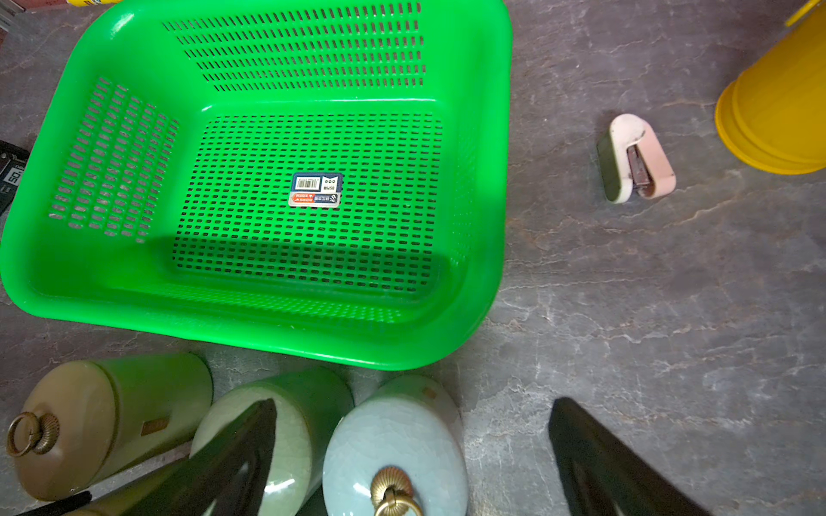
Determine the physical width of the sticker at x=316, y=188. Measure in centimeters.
around 3.4 centimeters

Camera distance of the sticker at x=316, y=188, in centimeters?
around 29.7 centimeters

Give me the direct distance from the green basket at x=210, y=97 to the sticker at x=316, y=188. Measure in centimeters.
around 17.5 centimeters

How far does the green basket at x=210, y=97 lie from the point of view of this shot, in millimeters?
around 334 millimeters

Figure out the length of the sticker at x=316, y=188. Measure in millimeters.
around 56 millimeters

